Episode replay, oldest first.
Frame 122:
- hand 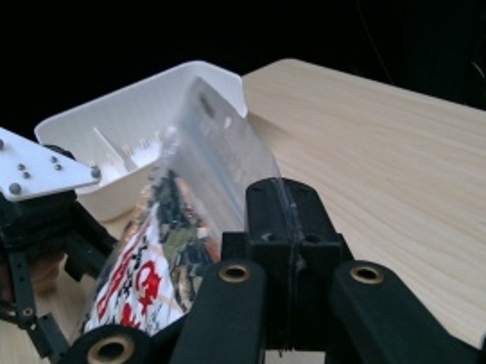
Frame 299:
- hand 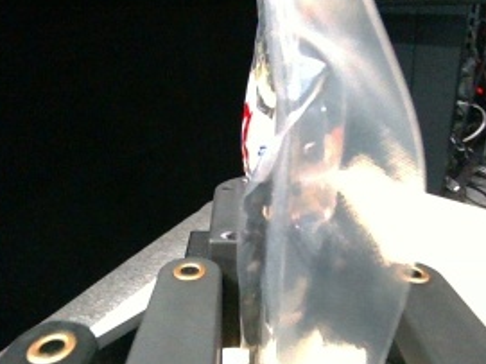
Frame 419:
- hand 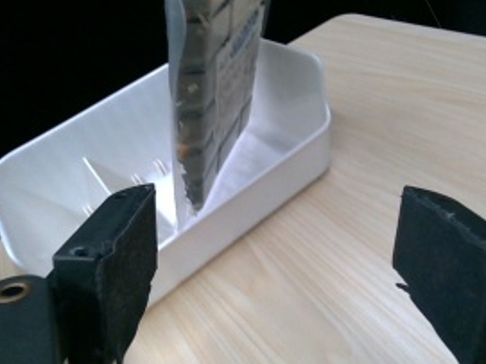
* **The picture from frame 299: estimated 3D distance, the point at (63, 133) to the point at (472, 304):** 68.0 centimetres.
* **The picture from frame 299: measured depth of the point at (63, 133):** 71.4 centimetres.
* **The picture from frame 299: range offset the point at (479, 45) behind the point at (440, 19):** 41.9 centimetres.
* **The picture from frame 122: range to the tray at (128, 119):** 53.6 centimetres.
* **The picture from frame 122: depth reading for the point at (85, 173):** 27.5 centimetres.
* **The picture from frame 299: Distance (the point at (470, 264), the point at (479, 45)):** 141.6 centimetres.
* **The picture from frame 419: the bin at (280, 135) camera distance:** 36.0 centimetres.
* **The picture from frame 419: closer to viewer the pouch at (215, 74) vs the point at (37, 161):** The pouch at (215, 74).
